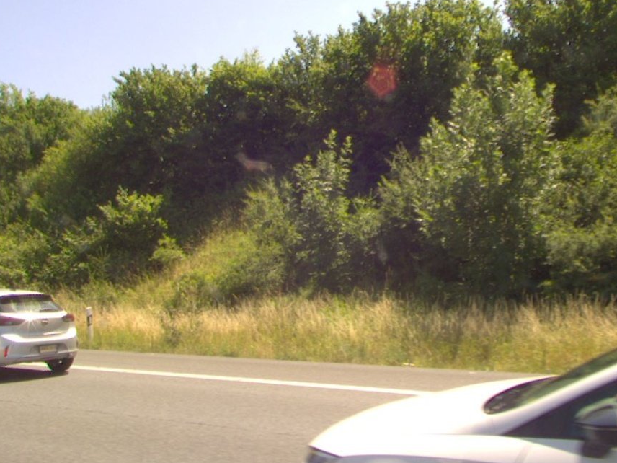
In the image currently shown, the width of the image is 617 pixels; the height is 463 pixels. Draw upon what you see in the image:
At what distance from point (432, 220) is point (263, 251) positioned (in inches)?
219

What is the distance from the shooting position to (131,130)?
31.1 metres

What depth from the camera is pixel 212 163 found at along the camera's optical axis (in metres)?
29.9

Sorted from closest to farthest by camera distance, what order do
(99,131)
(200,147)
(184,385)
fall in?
(184,385), (200,147), (99,131)

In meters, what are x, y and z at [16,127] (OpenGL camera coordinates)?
(-15.80, 5.39, -39.00)

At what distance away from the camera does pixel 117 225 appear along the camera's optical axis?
27245 millimetres

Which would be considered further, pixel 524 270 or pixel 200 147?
pixel 200 147

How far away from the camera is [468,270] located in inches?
660

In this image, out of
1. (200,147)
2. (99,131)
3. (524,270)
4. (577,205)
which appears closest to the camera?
(524,270)

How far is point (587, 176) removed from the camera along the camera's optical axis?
17547 millimetres

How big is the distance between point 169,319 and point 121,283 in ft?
26.0

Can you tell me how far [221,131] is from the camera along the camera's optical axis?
3002 centimetres

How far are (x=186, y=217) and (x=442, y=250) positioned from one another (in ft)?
42.8

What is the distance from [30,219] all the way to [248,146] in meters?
10.8

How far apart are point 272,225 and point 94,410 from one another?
1461cm

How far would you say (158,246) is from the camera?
86.2 feet

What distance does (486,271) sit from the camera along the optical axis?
15.9 meters

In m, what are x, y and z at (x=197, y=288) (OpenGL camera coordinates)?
(-3.33, -1.66, -21.27)

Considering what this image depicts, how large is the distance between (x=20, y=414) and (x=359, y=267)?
14214 millimetres

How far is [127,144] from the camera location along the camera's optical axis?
31223mm

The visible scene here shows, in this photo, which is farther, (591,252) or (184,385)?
(591,252)

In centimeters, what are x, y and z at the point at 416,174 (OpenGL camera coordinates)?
(336, 168, -2210)
